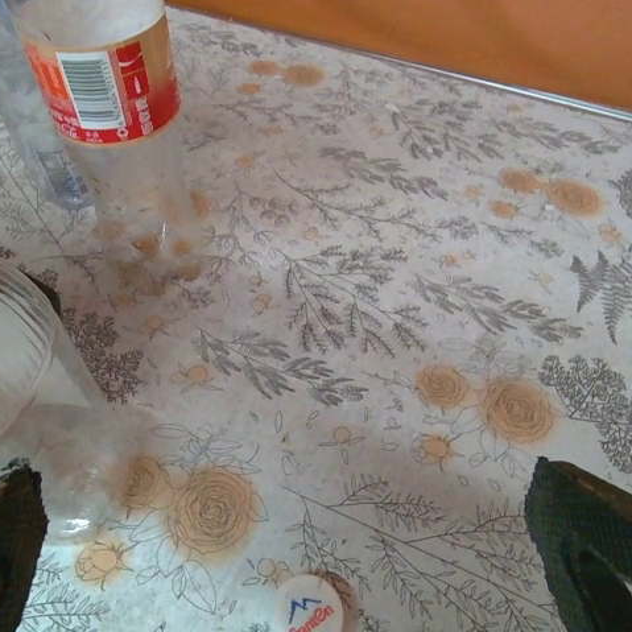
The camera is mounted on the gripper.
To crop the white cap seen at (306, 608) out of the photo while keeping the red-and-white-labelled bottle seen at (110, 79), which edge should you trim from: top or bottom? Bottom
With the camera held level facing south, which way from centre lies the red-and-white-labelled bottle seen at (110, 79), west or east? East
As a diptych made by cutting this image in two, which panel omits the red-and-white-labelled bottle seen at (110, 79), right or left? Right
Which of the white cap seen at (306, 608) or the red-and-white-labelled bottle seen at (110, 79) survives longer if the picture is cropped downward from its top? The white cap
